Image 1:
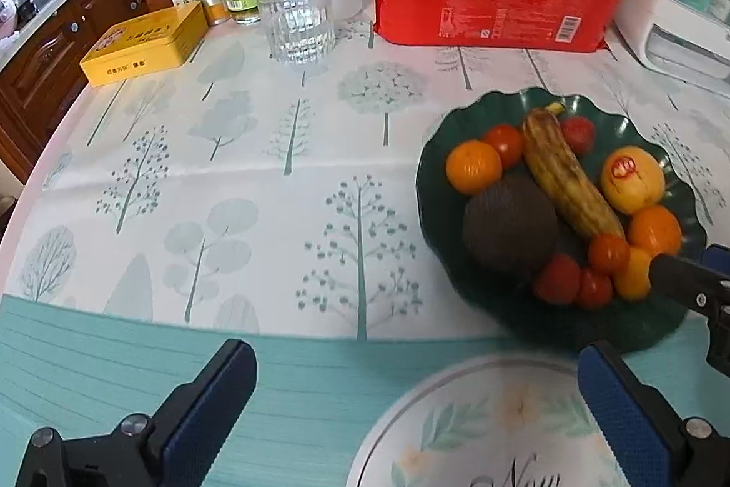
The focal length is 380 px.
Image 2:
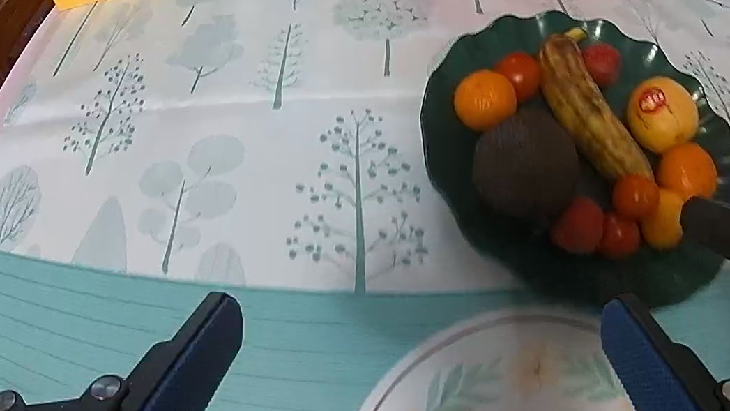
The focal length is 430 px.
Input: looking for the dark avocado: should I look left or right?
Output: Right.
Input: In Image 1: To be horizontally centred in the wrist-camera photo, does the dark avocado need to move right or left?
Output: Left.
